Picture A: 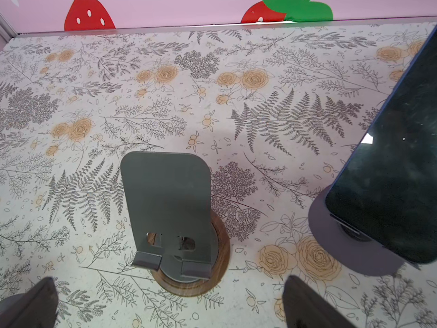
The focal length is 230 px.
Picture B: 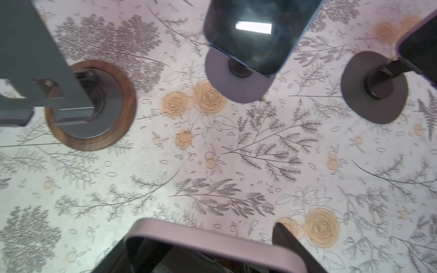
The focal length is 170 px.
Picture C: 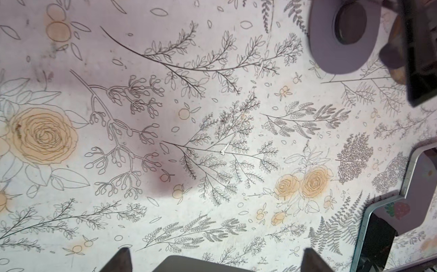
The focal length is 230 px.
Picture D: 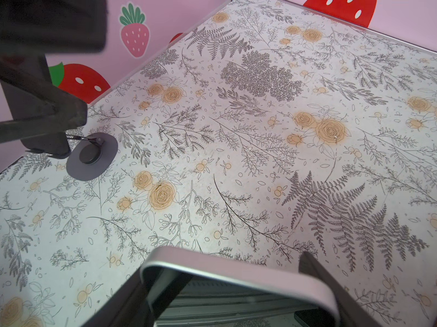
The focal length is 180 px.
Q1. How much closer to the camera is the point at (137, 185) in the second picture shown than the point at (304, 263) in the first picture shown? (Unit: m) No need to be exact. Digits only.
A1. 0.07

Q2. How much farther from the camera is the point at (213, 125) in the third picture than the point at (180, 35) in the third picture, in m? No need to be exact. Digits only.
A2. 0.03

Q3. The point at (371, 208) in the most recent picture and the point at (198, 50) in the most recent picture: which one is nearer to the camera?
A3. point at (371, 208) in the most recent picture

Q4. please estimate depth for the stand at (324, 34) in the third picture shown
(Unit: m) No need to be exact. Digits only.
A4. 0.21

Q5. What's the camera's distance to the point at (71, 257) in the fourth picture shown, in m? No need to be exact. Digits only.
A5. 0.26

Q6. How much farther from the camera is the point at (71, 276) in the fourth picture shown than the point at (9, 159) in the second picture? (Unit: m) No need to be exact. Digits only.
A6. 0.08

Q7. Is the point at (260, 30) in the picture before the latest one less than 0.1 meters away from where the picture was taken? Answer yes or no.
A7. no

